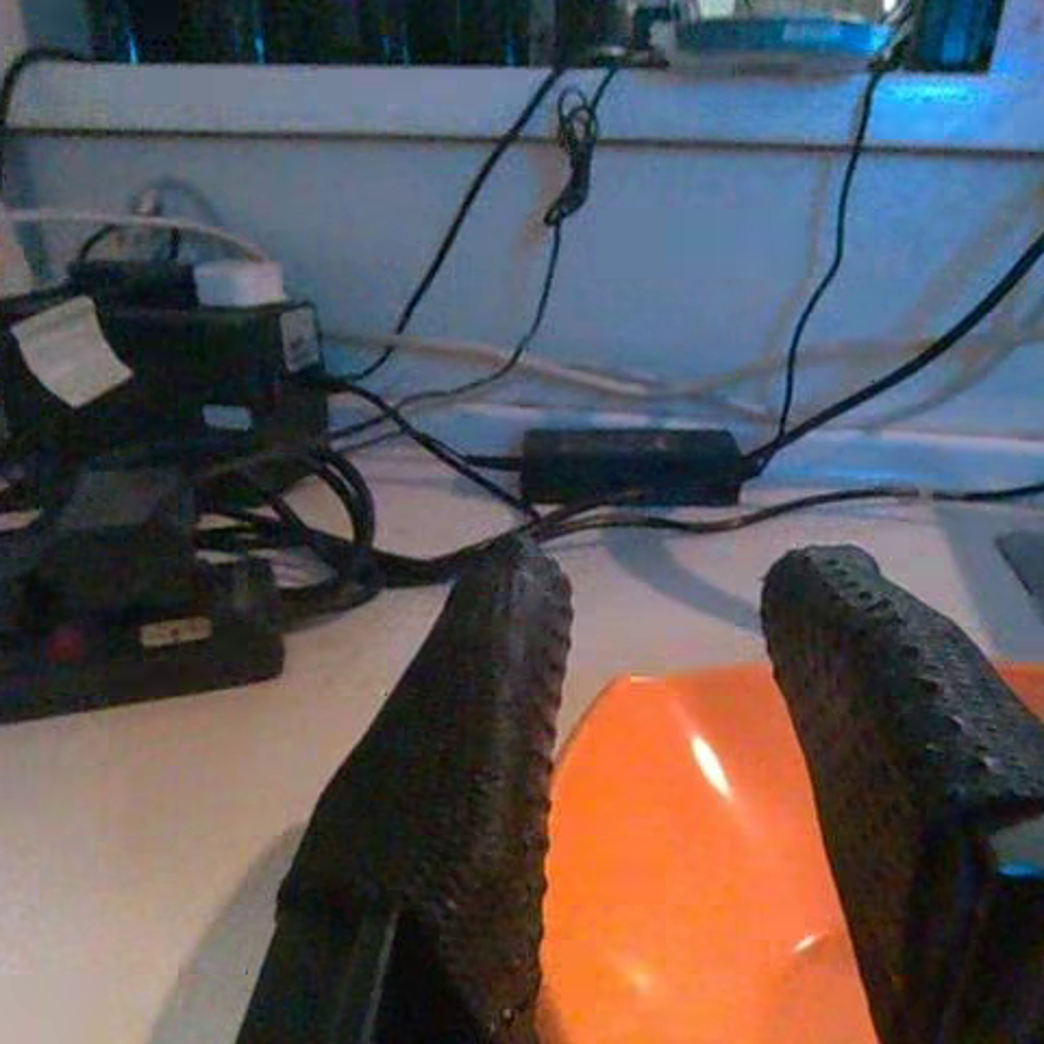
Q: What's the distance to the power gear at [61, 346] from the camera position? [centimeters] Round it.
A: 45
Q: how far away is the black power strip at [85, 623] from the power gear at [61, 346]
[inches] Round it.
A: 8
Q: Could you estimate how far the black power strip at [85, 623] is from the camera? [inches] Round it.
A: 13
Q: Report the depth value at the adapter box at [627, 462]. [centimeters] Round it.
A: 51
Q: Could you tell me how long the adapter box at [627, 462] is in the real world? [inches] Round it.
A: 6
